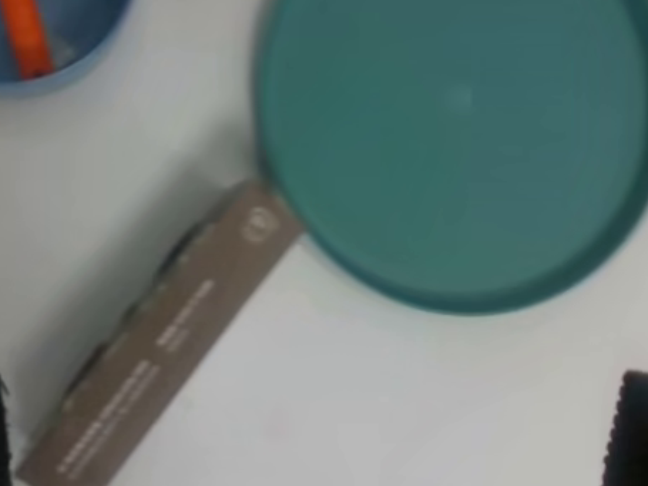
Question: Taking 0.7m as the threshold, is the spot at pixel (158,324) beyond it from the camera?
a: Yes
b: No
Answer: b: No

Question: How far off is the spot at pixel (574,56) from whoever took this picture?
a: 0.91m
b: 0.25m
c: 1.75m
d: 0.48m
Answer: d: 0.48m

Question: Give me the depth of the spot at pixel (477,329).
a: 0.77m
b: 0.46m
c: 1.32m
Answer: b: 0.46m

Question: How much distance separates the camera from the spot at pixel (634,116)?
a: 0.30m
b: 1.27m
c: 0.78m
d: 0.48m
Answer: d: 0.48m

